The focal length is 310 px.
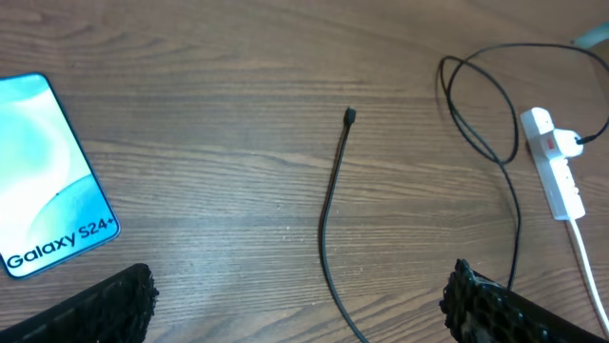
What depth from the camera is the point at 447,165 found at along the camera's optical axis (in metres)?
0.462

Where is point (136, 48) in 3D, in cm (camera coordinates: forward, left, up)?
(31.5, 17.3, 12.7)

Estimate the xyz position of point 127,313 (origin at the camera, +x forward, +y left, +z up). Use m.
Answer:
(0.082, 0.048, -0.038)

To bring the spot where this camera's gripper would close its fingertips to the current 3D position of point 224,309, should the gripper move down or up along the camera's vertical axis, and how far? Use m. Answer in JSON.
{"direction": "down", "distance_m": 0.091}

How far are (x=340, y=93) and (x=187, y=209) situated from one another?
0.796ft

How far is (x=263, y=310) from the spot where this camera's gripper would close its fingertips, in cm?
22.5

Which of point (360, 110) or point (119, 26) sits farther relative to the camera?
point (360, 110)

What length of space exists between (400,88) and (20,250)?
0.468 metres

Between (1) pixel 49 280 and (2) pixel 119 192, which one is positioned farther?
(2) pixel 119 192

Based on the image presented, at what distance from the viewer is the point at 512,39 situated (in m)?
0.673

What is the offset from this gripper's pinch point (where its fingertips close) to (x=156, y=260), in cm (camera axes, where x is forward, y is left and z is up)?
(17.4, 12.9, -4.4)

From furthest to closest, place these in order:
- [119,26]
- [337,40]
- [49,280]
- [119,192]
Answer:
1. [337,40]
2. [119,26]
3. [119,192]
4. [49,280]

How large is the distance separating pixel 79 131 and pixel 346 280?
299 millimetres

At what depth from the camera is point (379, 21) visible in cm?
49.5

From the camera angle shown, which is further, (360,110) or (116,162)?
(360,110)

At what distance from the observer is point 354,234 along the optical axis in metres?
0.360

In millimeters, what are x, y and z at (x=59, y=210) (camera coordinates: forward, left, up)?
(242, 195, -30)

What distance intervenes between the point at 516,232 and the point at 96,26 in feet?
2.039

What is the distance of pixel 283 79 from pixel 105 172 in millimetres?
218

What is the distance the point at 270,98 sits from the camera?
14.38 inches

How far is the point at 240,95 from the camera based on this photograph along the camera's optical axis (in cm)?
35.0

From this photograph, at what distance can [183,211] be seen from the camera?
289 millimetres

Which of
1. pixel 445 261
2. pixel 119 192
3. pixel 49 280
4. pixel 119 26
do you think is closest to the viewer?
pixel 49 280

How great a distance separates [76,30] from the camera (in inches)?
11.65

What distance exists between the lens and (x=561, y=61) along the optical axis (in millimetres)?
748

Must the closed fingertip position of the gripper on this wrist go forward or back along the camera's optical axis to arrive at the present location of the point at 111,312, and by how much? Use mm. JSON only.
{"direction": "back", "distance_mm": 20}

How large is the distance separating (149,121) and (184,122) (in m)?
0.032
